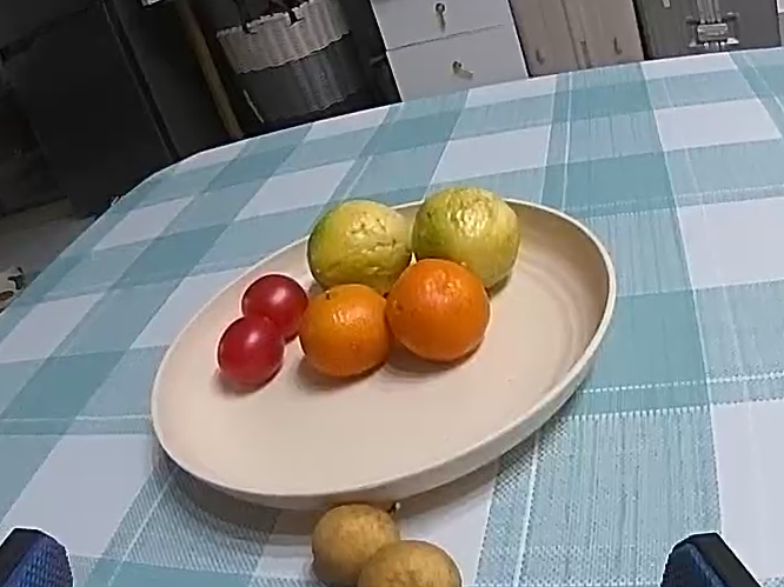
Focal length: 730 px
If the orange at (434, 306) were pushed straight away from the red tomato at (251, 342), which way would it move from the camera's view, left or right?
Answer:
Right
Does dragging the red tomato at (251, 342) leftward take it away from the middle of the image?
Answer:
Yes
